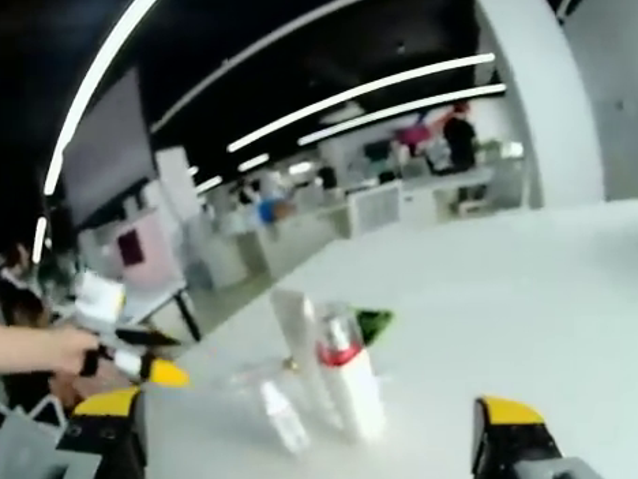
Which of pixel x=547, y=161 or pixel x=449, y=268 is the shorter distance from the camera?
pixel x=449, y=268
From this vantage point, how far off is pixel x=507, y=333? Measure in centimetres.
35.3
Compute the depth of pixel x=127, y=118 in camera coordinates. Measure in centimetres.
60.0
